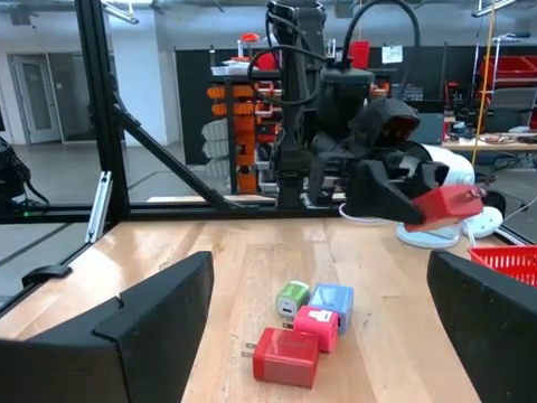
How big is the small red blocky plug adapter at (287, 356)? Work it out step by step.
Real size ≈ 5.5 cm
Edges: (254, 352), (316, 361)
Apparent size = √((316 - 254)² + (361 - 352)²) = 63 px
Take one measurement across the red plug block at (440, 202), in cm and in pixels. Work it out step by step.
Real size ≈ 3.4 cm
Edges: (436, 188), (448, 224)
Apparent size = √((448 - 436)² + (224 - 188)²) = 38 px
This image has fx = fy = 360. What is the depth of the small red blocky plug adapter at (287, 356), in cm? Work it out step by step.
Depth = focal length × real size / apparent size = 360 × 5.5 / 63 = 31.4 cm
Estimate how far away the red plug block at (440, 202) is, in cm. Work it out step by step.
Depth = focal length × real size / apparent size = 360 × 3.4 / 38 = 32.2 cm
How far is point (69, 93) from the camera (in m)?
4.771
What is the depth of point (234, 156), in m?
2.747
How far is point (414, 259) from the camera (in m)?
0.548
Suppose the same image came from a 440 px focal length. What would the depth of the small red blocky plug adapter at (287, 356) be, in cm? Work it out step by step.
Depth = focal length × real size / apparent size = 440 × 5.5 / 63 = 38.4 cm
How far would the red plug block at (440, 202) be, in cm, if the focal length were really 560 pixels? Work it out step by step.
Depth = focal length × real size / apparent size = 560 × 3.4 / 38 = 50.1 cm
